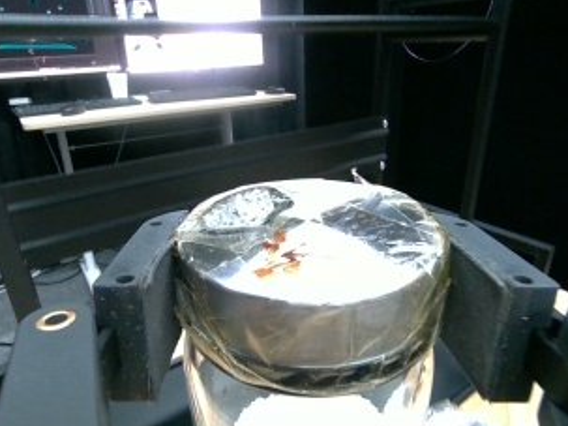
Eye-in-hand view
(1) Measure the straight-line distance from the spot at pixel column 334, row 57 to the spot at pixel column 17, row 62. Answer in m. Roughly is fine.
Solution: 1.2 m.
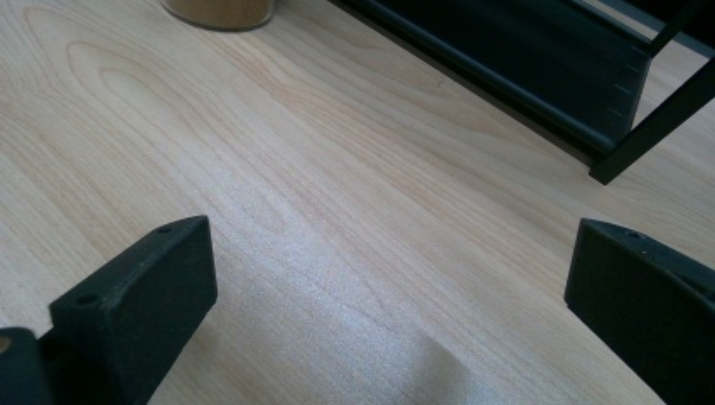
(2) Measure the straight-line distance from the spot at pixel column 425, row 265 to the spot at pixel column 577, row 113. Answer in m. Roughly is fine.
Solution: 0.1 m.
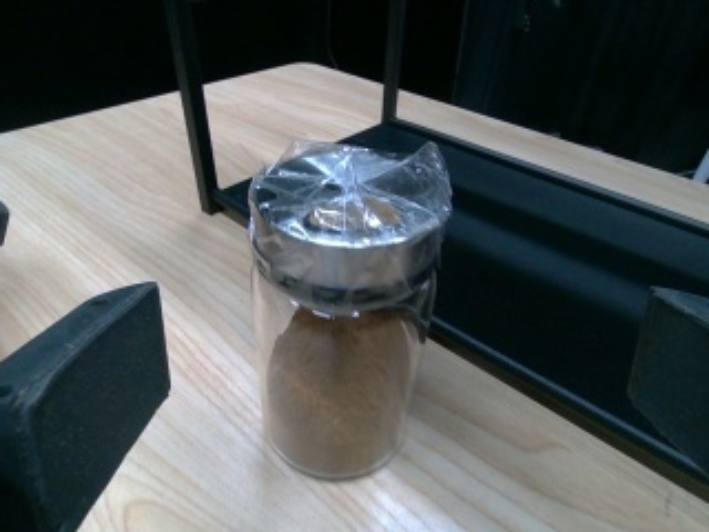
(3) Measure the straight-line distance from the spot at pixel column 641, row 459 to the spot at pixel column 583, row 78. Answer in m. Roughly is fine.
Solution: 1.7 m.
